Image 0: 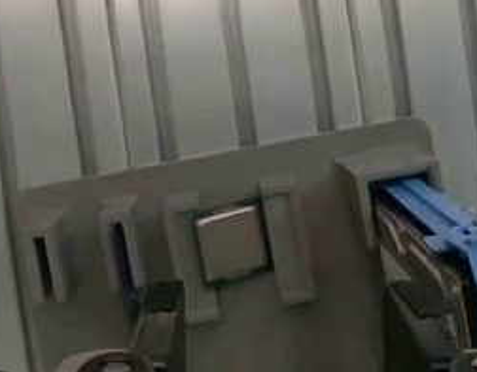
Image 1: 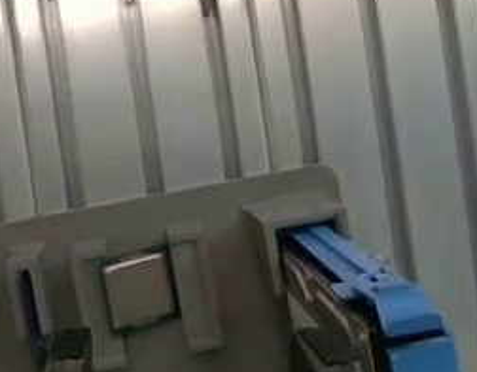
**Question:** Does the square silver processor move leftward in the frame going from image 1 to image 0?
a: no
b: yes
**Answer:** a

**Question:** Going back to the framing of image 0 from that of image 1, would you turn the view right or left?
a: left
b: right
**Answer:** a

